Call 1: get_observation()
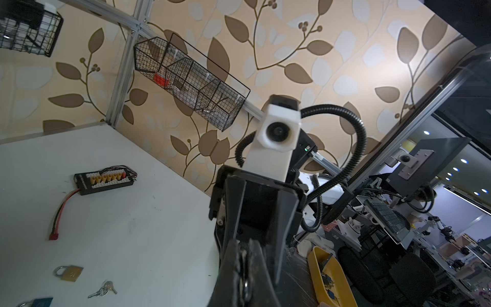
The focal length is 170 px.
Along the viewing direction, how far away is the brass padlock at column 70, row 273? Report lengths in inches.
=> It's roughly 14.0 inches from the lens.
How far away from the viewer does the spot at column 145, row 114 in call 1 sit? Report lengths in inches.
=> It's about 31.2 inches away.
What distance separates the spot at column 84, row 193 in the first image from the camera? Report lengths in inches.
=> I'd say 19.3 inches.
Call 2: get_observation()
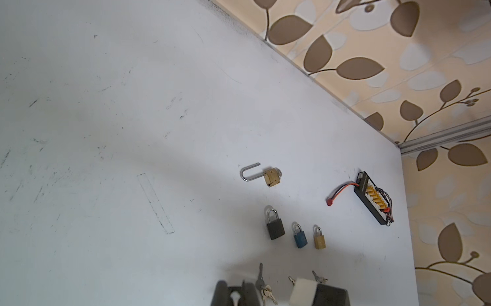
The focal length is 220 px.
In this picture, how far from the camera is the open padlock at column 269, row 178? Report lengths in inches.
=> I'd say 16.8 inches.
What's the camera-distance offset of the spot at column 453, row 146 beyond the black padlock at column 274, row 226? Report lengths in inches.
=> Around 14.9 inches deeper.
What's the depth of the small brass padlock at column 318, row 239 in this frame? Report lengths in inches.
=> I'd say 18.1 inches.
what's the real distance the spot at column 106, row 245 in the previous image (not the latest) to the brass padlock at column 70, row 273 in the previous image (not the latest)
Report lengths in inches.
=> ~3.1 inches
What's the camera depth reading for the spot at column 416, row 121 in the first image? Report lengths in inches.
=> Depth: 22.6 inches.
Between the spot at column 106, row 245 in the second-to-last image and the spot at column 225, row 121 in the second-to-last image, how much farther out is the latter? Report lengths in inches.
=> The gap is 6.2 inches.
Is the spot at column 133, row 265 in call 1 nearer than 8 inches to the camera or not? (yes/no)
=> no
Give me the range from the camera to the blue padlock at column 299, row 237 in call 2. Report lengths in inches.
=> It's about 16.9 inches away.
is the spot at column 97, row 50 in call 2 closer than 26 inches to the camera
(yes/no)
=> yes
